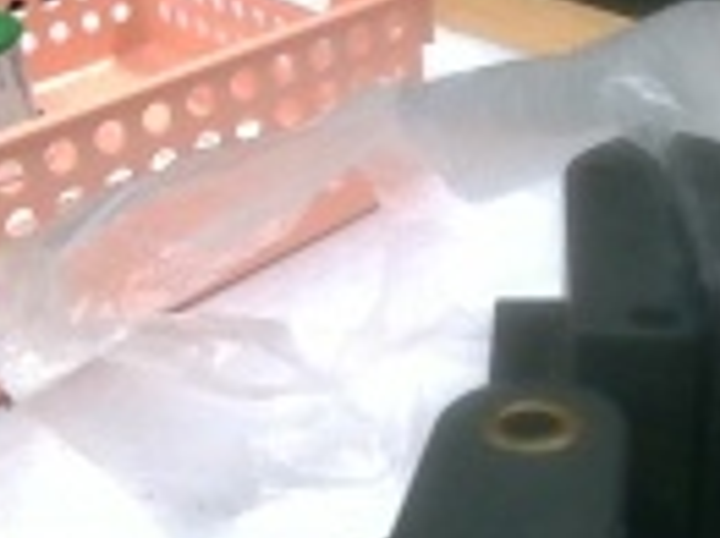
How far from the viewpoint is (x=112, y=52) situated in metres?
0.567

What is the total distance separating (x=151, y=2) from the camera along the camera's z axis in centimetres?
56.2

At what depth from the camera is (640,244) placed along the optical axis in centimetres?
9.2

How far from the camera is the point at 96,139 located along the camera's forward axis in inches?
13.84

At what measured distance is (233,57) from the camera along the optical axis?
1.196 ft
